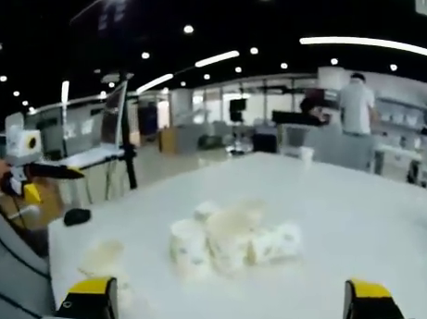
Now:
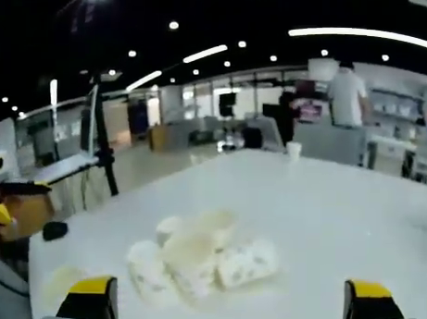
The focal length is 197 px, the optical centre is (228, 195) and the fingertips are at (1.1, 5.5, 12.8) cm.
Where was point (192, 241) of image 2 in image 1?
[232, 218]
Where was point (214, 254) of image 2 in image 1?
[248, 232]
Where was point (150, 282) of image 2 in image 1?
[191, 255]
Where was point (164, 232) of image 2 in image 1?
[201, 213]
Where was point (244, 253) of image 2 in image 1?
[276, 232]
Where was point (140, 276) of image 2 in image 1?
[182, 249]
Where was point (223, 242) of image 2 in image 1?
[256, 223]
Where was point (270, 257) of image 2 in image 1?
[297, 237]
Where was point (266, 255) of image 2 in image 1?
[294, 234]
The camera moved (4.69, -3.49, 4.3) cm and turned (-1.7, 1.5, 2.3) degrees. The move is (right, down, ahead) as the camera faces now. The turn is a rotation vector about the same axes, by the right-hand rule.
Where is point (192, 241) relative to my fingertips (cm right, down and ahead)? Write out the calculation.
Match in image 1: (232, 218)
Lens distortion: small
Corrected for the turn = (232, 218) rotated by (1.7, -1.5, -2.3) degrees = (228, 212)
Shift in x = 228 - 192 = 36 px
Pixels from centre = 228 - 228 = 0 px
Depth = (focal length * move right - pixels from centre * move ahead) / shift = (197 * 4.69 - 0 * 4.3) / 36 = (923.93 - 0) / 36 = 923.93 / 36 = 25.7 cm
Right of the camera ~ -4.8 cm
Down from the camera ~ 6.3 cm
Offset = (right, down, depth) - fingertips = (-4.8, 6.3, 25.7) - (1.1, 5.5, 12.8) = (-5.9, 0.8, 12.9) cm
Between the fingers? no
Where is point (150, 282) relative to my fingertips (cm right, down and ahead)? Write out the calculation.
Match in image 1: (191, 255)
Lens distortion: too large to triangulate
Estimated depth ~ 22.8 cm
Right of the camera ~ -10.3 cm
Down from the camera ~ 11.6 cm
Offset = (right, down, depth) - fingertips = (-10.3, 11.6, 22.8) - (1.1, 5.5, 12.8) = (-11.4, 6.1, 10.0) cm
Between the fingers? no
